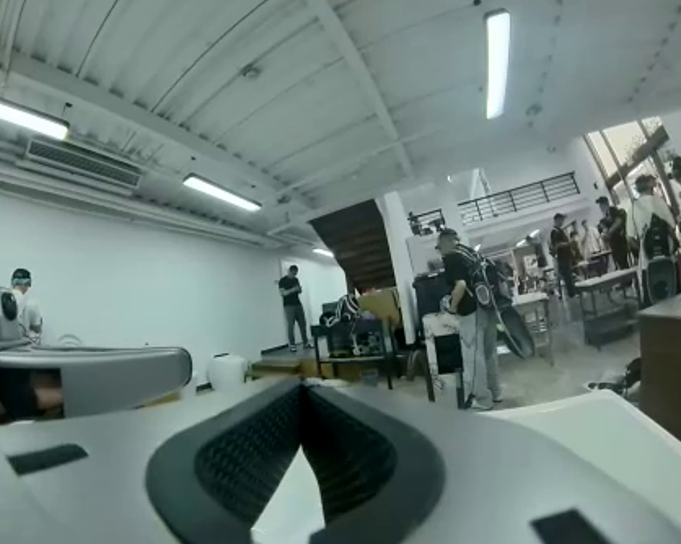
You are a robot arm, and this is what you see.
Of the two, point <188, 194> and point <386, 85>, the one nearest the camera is point <386, 85>.
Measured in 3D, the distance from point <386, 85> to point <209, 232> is 3.25 m.
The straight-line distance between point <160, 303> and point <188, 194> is 1.60 m.
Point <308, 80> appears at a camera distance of 1.69 m.
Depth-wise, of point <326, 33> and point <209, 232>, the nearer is point <326, 33>.
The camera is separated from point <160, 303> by 2.83 m.
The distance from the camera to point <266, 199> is 3.58 m.
